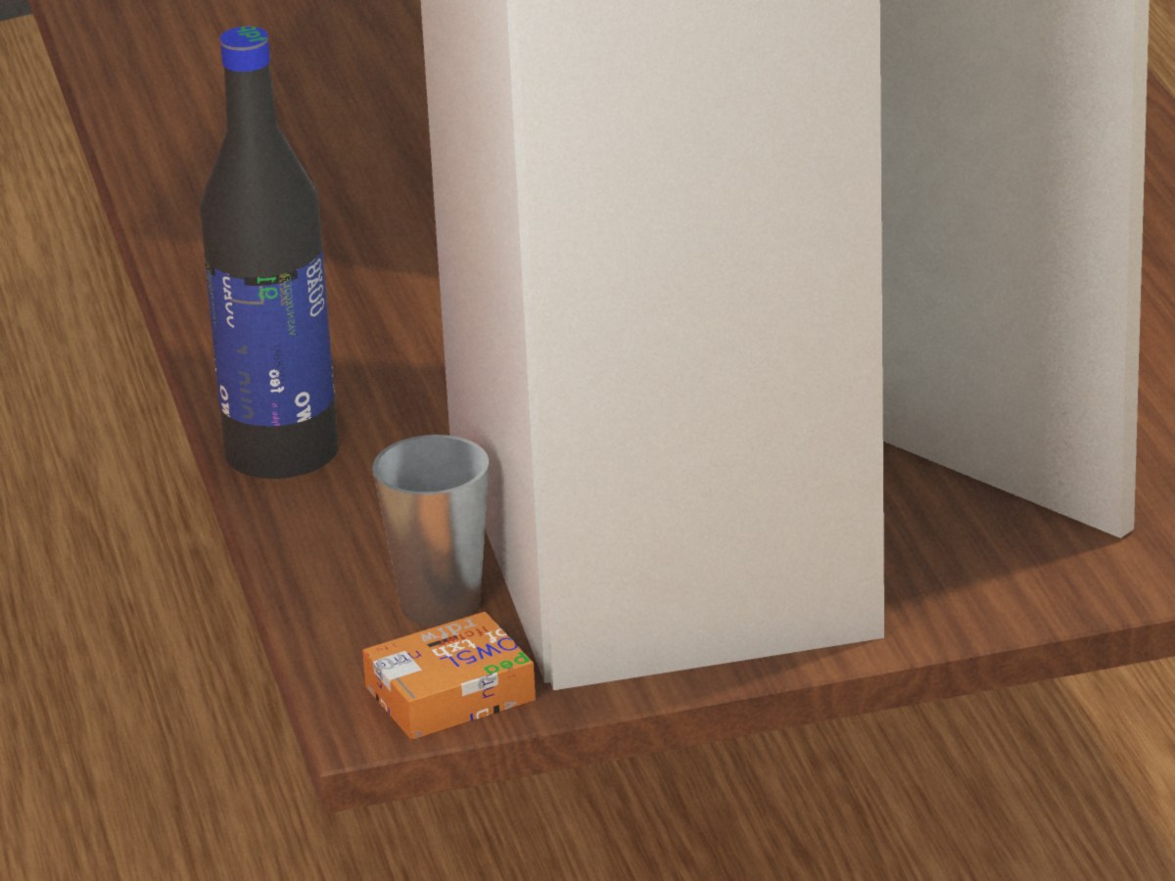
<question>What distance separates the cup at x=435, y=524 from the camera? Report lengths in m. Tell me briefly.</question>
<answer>The depth is 2.57 m.</answer>
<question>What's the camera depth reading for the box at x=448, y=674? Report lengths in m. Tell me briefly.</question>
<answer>It's 2.52 m away.</answer>
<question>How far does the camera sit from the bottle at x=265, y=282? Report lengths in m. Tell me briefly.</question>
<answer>It's roughly 2.71 m from the lens.</answer>
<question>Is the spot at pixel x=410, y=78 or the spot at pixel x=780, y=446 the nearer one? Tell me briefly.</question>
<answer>It's the spot at pixel x=780, y=446.</answer>
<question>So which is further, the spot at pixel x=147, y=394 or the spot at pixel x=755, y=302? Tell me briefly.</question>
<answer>Probably the spot at pixel x=147, y=394.</answer>
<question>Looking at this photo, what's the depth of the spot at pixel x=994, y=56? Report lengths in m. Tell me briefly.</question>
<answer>The depth is 2.58 m.</answer>
